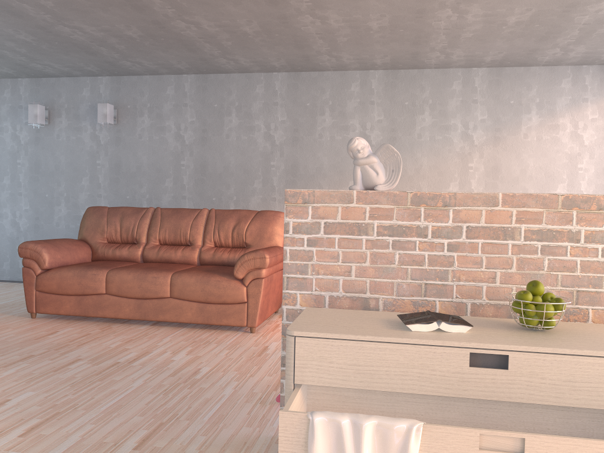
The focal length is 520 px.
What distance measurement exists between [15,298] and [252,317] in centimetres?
285

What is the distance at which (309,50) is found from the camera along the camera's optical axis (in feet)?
16.1

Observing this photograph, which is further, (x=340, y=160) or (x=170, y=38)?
(x=340, y=160)

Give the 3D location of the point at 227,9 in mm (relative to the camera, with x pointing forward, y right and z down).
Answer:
(3938, -562, -1636)

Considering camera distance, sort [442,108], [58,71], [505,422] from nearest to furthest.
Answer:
[505,422] → [442,108] → [58,71]

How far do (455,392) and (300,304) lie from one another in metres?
0.72

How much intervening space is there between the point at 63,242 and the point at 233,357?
2.27 meters

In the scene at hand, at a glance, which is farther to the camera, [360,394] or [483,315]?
[483,315]

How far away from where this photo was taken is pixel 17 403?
2.55 metres

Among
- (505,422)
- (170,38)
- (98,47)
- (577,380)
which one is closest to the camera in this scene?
(577,380)

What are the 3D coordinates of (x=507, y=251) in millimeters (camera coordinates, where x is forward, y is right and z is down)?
(1896, 745, 91)

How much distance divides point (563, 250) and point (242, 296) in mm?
2633

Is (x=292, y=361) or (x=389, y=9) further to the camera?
(x=389, y=9)

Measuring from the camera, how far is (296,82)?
570 centimetres

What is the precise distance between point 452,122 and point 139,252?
134 inches

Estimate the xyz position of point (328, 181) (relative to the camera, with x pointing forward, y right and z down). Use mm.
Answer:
(5674, 291, -490)

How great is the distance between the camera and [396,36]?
4.47 m

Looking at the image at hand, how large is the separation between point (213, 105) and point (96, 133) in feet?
4.80

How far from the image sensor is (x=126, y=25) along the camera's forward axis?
435cm

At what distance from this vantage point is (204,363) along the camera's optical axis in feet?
10.8

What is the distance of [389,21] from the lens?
4.12 m

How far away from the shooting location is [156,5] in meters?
3.90

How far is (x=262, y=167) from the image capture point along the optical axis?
5799mm
